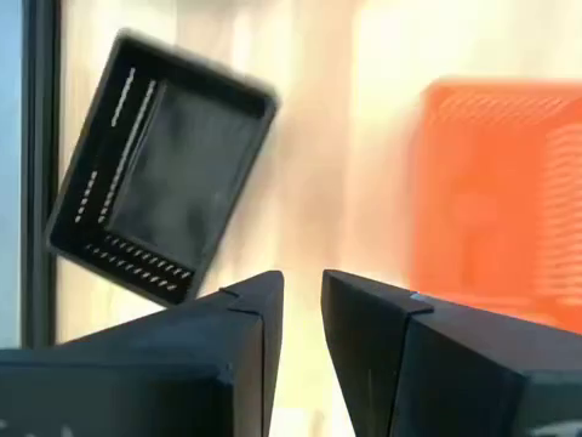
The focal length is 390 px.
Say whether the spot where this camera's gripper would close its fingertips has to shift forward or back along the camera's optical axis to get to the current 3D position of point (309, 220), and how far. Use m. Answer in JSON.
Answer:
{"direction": "forward", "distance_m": 0.194}

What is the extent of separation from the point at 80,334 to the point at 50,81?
0.684 feet

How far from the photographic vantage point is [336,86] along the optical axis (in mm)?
298

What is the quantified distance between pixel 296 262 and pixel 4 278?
0.247 meters

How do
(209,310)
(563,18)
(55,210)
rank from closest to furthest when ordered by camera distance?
1. (209,310)
2. (55,210)
3. (563,18)

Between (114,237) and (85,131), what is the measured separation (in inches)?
3.48

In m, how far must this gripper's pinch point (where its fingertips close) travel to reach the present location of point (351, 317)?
0.029

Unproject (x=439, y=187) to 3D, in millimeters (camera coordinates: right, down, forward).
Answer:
(108, -23, 295)

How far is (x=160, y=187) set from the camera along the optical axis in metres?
0.294

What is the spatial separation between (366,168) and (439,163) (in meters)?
0.052

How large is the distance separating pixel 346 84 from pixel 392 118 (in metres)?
0.043

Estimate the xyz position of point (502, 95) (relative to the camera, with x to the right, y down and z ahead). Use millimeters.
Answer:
(150, -88, 288)

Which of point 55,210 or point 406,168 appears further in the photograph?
point 406,168

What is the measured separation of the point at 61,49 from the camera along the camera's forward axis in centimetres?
30.6

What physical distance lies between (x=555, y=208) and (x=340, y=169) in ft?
0.509

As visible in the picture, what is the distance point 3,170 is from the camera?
1.025 feet

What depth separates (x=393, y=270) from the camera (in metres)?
0.300

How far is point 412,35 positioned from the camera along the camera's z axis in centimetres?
29.2

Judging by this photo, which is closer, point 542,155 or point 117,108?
point 117,108

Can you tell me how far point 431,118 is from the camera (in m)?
0.293

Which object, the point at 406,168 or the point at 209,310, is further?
the point at 406,168

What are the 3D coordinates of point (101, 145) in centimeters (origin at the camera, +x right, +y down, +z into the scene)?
(-12.8, -4.9, 25.6)

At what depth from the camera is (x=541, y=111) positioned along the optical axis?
28.7 centimetres

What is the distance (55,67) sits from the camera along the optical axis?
304 millimetres

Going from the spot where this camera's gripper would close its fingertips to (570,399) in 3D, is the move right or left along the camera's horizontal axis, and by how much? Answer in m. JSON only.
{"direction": "right", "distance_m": 0.022}

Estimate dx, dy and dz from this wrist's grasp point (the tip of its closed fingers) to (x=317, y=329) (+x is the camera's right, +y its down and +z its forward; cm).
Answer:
(1.6, 6.6, 19.7)

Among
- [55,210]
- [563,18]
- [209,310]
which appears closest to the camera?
[209,310]
